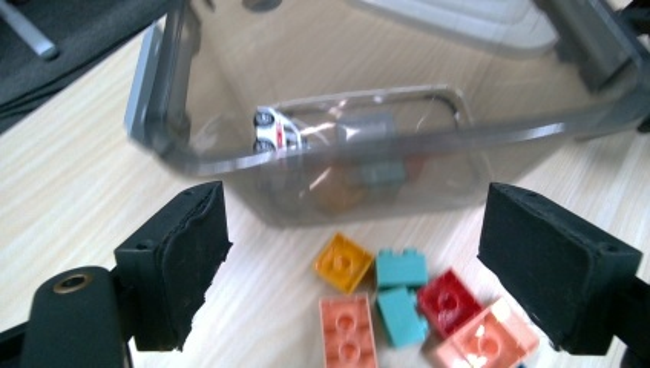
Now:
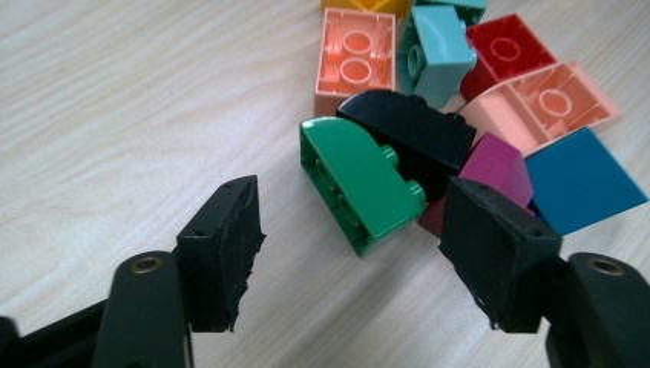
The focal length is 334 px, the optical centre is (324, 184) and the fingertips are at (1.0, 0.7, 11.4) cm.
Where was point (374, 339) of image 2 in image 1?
out of view
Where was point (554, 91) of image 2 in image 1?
[486, 336]
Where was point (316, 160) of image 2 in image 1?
out of view
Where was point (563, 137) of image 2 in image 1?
out of view
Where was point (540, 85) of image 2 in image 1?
[476, 333]
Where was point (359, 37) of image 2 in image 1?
[346, 318]
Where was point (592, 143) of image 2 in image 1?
out of view
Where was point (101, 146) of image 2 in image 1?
out of view
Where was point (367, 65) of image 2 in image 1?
[355, 342]
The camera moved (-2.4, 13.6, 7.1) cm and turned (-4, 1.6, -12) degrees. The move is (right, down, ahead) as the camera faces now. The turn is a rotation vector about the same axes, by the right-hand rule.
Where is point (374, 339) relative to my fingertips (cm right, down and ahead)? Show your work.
Match in image 1: out of view, so can't triangulate
Depth by eye ≈ 11.9 cm
Right of the camera = (x - centre x) × depth / focal length = (374 - 324) × 11.9 / 334 = 1.8 cm
Down from the camera = (y - centre y) × depth / focal length = (339 - 184) × 11.9 / 334 = 5.5 cm
Offset = (right, down, depth) - fingertips = (1.8, 5.5, 11.9) - (1.0, 0.7, 11.4) = (0.8, 4.8, 0.5) cm
Between the fingers? no
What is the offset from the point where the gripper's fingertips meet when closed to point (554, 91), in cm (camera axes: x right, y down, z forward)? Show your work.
Match in image 1: (486, 336)
Lens distortion: small
Corrected for the turn = (486, 336) rotated by (4, -1.6, 12) degrees = (439, 335)
Disparity in y = 335 - 91 = 244 px
Pixels from centre = 335 - 184 = 151 px
Depth = (focal length × move down - pixels from centre × move ahead) / disparity = (334 × 13.6 - 151 × 7.1) / 244 = (4542.4 - 1072.1) / 244 = 3470.3 / 244 = 14.2 cm
Right of the camera = (x - centre x) × depth / focal length = (554 - 324) × 14.2 / 334 = 9.8 cm
Down from the camera = (y - centre y) × depth / focal length = (91 - 184) × 14.2 / 334 = -4.0 cm
Offset = (right, down, depth) - fingertips = (9.8, -4.0, 14.2) - (1.0, 0.7, 11.4) = (8.8, -4.7, 2.8) cm
Between the fingers? no
